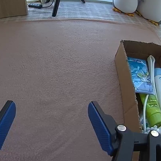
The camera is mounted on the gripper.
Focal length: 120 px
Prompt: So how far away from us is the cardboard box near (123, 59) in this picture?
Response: 25.7 centimeters

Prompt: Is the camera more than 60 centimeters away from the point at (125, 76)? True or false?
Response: False

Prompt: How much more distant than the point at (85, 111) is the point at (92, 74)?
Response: 4.8 centimeters

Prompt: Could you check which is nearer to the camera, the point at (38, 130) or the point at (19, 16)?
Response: The point at (38, 130)

